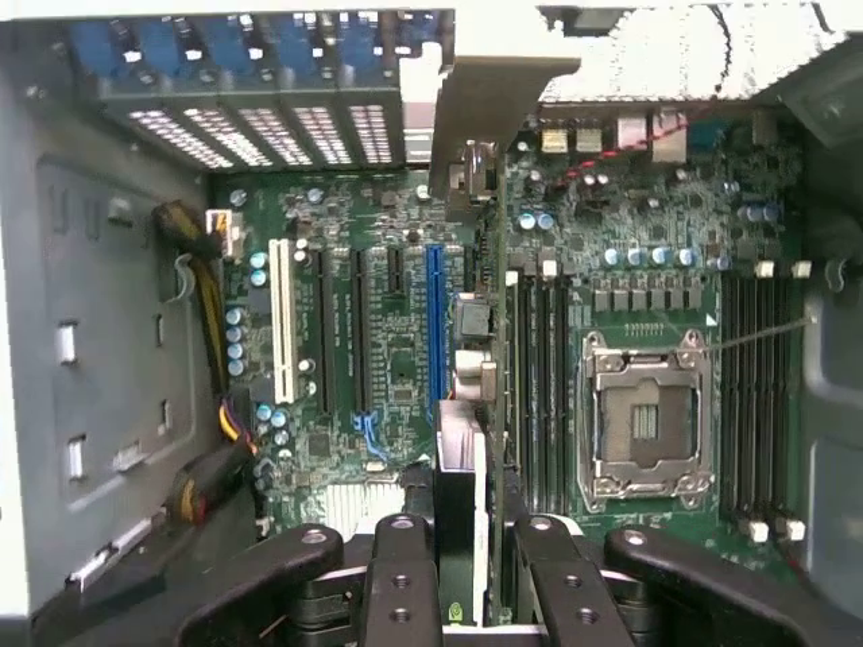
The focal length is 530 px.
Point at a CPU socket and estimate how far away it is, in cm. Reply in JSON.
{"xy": [645, 445], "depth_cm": 29.5}
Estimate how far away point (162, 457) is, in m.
0.231
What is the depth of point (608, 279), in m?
0.291
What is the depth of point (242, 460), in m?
0.241
